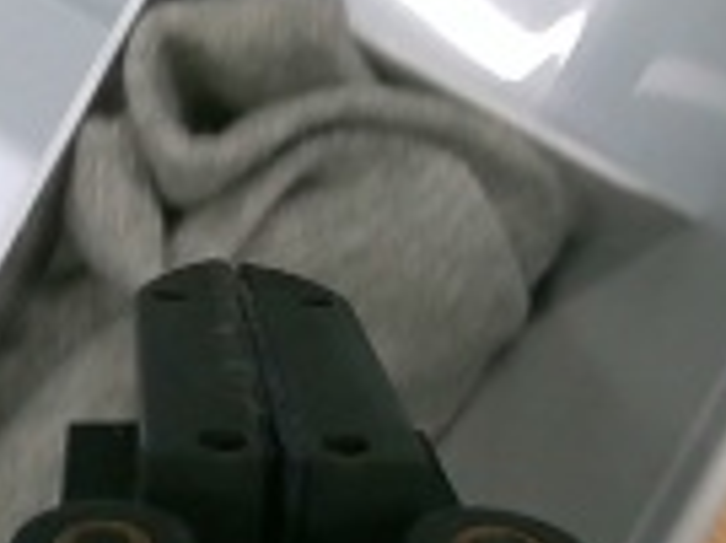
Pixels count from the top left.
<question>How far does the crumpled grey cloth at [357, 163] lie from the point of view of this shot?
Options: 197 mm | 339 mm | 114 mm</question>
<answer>114 mm</answer>
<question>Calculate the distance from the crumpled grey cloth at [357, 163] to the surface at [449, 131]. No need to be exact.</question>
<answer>16 mm</answer>
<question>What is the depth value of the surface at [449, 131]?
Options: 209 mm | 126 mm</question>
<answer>126 mm</answer>
